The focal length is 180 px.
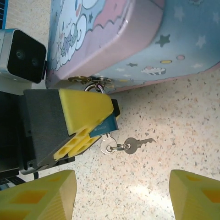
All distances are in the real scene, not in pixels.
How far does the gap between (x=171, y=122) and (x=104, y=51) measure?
0.370 feet

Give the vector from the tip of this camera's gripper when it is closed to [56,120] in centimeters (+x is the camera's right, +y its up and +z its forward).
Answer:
(-4.5, 2.8, 3.9)

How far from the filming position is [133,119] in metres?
0.21

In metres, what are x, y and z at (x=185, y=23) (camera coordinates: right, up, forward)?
(0.034, 0.039, 0.079)

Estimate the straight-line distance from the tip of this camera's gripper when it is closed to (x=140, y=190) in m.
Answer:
0.11

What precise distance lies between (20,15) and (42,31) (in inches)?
7.10

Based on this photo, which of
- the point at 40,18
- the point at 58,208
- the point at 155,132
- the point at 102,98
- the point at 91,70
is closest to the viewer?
the point at 58,208

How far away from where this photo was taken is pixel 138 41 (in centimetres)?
7.8

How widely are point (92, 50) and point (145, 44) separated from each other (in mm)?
29

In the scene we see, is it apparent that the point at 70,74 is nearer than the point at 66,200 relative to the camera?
No

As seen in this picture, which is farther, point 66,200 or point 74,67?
point 74,67

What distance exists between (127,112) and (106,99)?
7.7cm

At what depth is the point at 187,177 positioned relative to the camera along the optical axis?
77mm

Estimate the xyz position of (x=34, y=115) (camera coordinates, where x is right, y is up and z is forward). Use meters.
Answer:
(-0.058, -0.004, 0.141)

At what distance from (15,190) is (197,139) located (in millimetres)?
141

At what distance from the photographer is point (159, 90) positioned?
18.5 centimetres

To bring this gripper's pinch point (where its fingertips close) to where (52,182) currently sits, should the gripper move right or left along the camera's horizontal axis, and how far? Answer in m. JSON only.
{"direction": "left", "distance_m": 0.031}

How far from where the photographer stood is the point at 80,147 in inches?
6.34

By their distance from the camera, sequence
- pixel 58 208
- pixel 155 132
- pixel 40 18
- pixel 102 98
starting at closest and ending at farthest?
pixel 58 208, pixel 102 98, pixel 155 132, pixel 40 18

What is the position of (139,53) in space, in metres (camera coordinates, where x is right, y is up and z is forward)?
(0.015, 0.028, 0.089)

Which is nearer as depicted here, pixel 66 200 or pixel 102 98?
pixel 66 200

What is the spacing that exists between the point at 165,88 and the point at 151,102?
0.02m

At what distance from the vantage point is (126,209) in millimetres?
202

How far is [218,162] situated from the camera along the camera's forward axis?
14.0cm

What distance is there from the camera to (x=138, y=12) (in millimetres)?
67

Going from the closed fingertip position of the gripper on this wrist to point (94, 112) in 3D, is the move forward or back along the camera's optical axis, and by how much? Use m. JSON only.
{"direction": "forward", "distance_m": 0.041}

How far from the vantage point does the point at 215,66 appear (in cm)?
10.7
